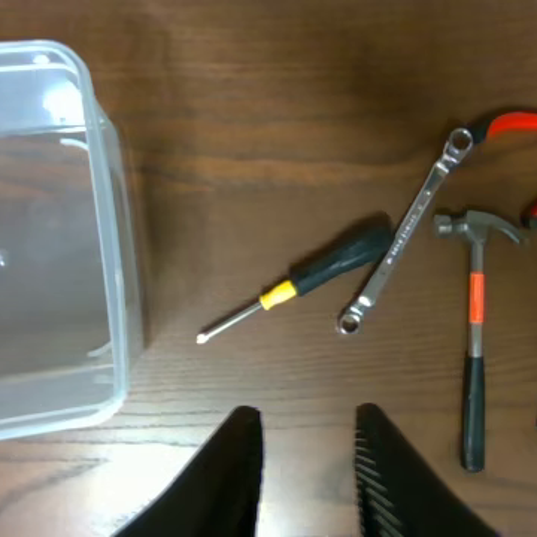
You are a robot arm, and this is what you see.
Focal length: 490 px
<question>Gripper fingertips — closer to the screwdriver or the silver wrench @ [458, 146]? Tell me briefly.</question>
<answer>The nearer one: the screwdriver.</answer>
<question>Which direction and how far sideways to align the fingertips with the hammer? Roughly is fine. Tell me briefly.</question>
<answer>Roughly 5 inches to the right.</answer>
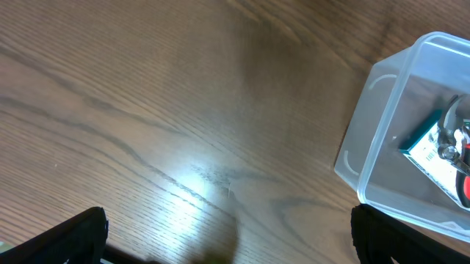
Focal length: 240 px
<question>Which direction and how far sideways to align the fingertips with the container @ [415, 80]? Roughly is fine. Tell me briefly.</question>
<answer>Roughly 10 inches to the right.</answer>
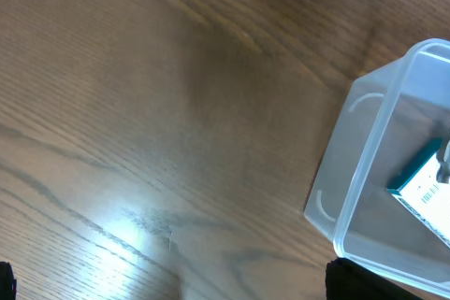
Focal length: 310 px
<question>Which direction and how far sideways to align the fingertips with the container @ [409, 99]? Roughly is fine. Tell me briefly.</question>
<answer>Roughly 10 inches to the right.</answer>
